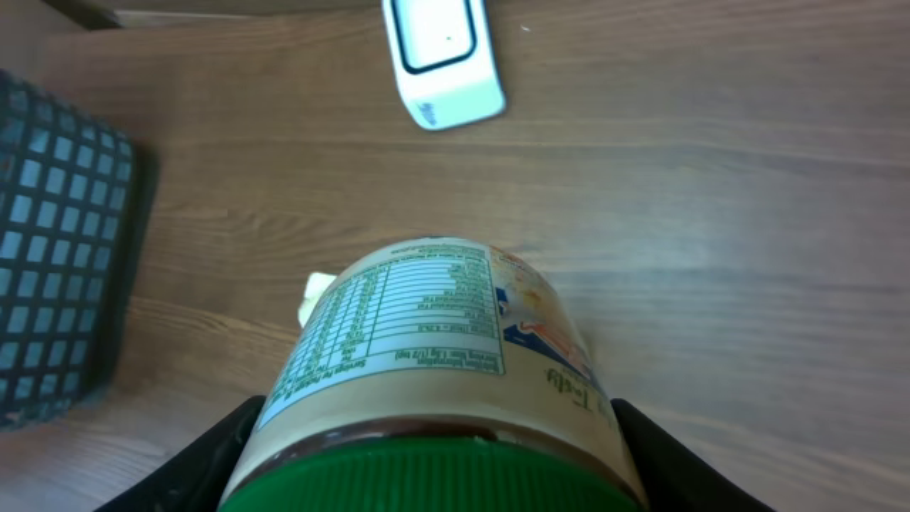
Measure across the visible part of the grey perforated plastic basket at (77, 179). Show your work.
True size ≈ 33.7 cm
Edges: (76, 110), (76, 403)
Apparent size = 403 − 110 = 293 px
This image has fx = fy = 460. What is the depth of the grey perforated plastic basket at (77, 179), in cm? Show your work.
Distance = focal length × true size ÷ apparent size = 460 × 33.7 ÷ 293 = 52.9 cm
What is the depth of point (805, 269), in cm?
34.8
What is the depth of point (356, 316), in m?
0.084
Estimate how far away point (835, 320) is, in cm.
33.6
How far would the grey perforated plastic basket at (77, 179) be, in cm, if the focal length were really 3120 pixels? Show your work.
Distance = focal length × true size ÷ apparent size = 3120 × 33.7 ÷ 293 = 358.9 cm
